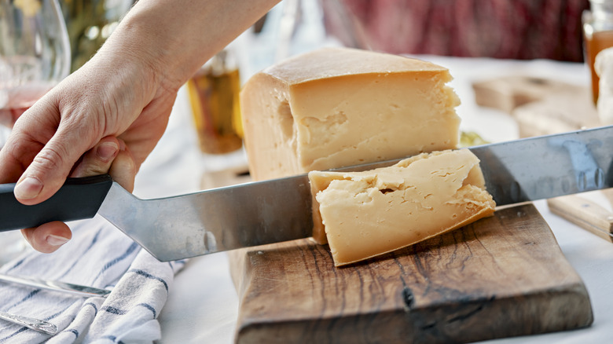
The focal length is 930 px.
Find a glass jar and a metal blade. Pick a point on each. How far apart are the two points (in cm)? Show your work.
Glass jar: at (217, 104), depth ≈ 93.0 cm
Metal blade: at (213, 217), depth ≈ 63.2 cm
Difference in the image plane ≈ 10.2 cm
Depth difference = 93.0 - 63.2 = 29.8 cm
Straight-line distance = √(difference in the image plane² + depth difference²) = √(10.2² + 29.8²) = 31.5 cm
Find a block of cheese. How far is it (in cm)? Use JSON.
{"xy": [344, 111], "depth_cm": 64.4}
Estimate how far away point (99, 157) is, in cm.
60.9
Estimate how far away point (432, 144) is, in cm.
66.3
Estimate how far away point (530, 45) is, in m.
1.182
